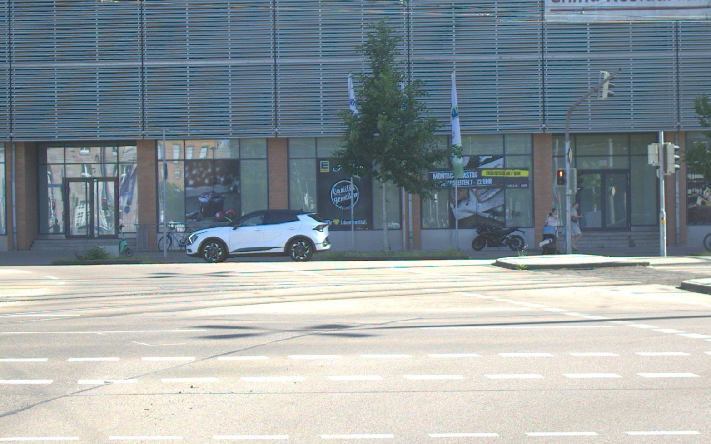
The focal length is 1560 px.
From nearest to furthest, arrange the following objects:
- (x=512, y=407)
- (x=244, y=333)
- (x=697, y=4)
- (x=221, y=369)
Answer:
(x=512, y=407), (x=221, y=369), (x=244, y=333), (x=697, y=4)

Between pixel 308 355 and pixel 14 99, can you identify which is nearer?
pixel 308 355

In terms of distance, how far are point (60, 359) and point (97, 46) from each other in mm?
49422

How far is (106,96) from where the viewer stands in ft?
206

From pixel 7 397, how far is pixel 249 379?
217cm

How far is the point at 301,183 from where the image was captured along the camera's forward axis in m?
63.2

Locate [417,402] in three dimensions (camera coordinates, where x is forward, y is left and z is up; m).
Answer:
(11.99, -0.48, -1.38)

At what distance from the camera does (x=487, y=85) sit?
62.4 metres

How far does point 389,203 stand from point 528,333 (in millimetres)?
45568

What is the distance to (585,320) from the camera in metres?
19.7

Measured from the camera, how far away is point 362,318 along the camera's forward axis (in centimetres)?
1991

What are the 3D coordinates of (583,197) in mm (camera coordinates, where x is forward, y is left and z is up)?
(54479, -7984, 863)

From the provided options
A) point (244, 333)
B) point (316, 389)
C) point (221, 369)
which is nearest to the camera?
point (316, 389)

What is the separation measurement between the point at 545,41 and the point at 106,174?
62.8 ft

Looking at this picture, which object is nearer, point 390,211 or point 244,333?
point 244,333

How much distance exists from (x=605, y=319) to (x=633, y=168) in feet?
151

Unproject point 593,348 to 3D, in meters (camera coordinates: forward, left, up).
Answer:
(15.99, -2.44, -1.30)

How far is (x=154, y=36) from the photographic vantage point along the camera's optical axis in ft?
206

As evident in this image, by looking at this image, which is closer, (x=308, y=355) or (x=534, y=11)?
(x=308, y=355)

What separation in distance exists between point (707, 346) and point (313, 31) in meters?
47.4

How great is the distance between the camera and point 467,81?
199 feet

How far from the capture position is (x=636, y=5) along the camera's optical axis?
204ft

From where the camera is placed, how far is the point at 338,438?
33.8 ft
